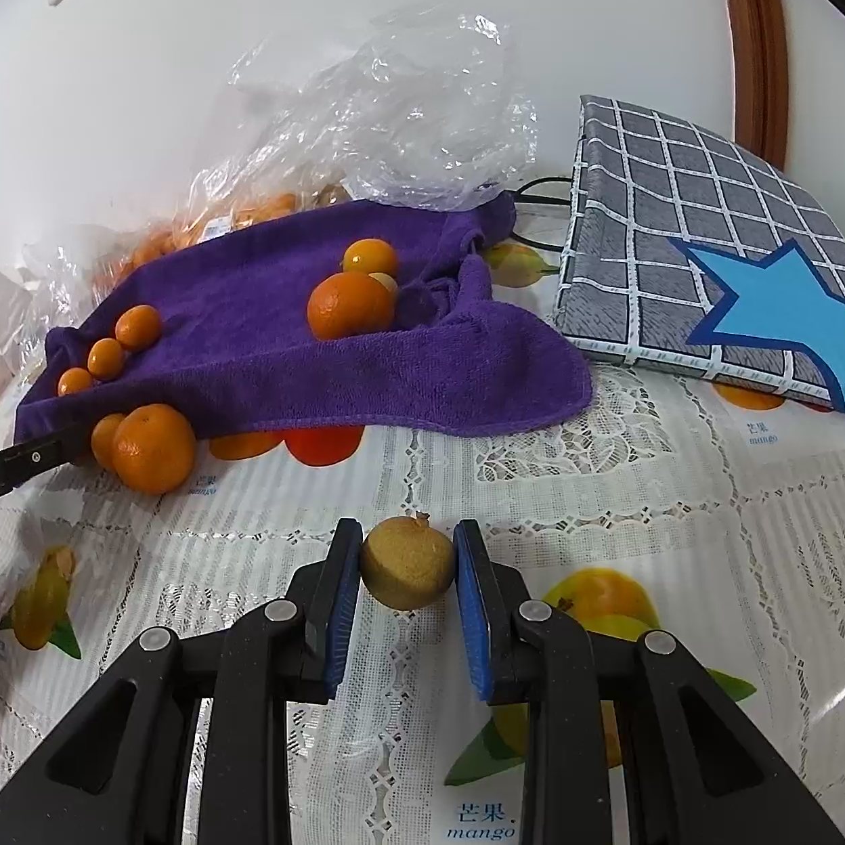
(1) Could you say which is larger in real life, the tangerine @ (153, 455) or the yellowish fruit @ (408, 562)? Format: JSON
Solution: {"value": "tangerine"}
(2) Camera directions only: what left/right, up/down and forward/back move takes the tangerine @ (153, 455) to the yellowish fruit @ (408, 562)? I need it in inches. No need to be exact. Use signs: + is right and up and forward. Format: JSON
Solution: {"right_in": 4, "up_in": -1, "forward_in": -2}
